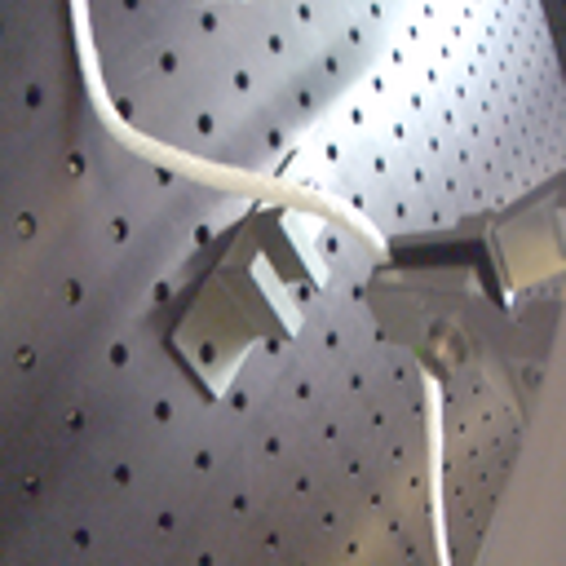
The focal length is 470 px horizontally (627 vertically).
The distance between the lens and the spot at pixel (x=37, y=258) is 146 millimeters.
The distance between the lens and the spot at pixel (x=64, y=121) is 151 millimeters.
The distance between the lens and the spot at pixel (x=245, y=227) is 194 millimeters.
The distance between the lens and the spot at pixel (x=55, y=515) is 148 millimeters.
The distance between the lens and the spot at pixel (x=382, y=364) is 248 millimeters.
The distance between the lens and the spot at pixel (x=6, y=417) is 139 millimeters.
